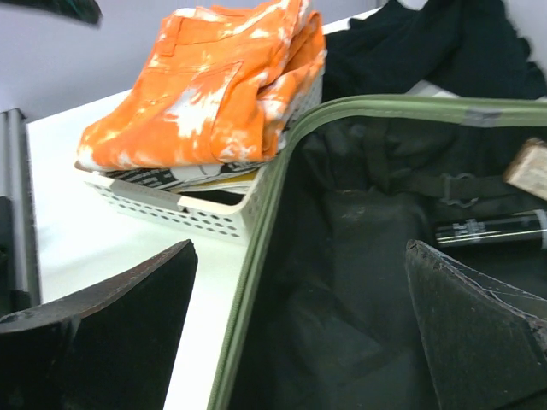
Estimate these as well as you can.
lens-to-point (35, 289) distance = 41.8 centimetres
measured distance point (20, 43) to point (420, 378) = 69.0 centimetres
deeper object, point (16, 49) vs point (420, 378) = point (16, 49)
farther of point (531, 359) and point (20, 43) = point (20, 43)
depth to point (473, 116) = 34.9 centimetres
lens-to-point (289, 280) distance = 33.5 centimetres
